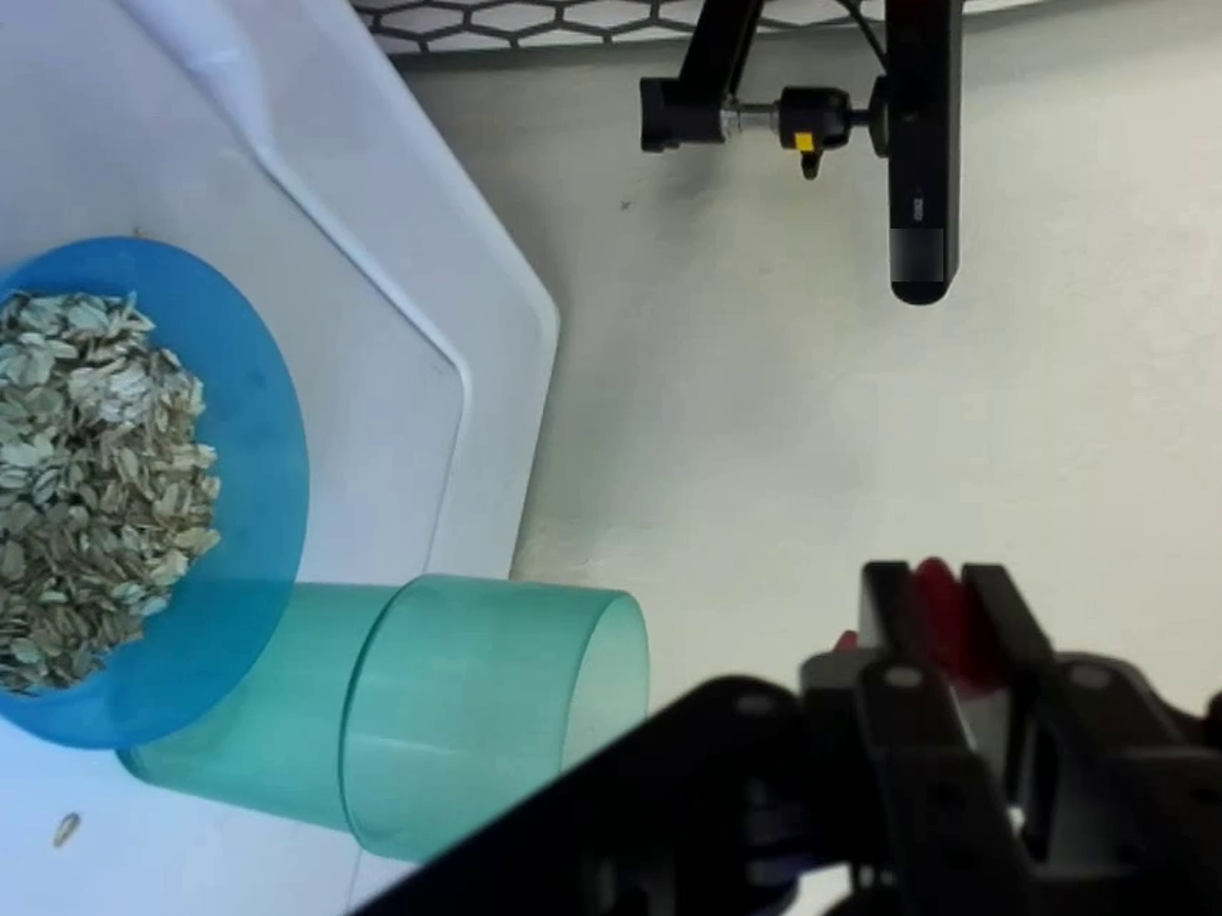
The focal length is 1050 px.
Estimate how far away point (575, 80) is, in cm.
74.2
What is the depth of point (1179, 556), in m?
0.583
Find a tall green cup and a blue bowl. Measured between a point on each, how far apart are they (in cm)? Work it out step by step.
Tall green cup: pixel (442, 688), depth ≈ 26.9 cm
Blue bowl: pixel (169, 673), depth ≈ 27.5 cm
Gap across the image ≈ 7.3 cm
Depth gap = 27.5 − 26.9 = 0.6 cm
Straight-line distance = √(gap across the image² + depth gap²) = √(7.3² + 0.6²) = 7.3 cm
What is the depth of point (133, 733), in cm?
25.5
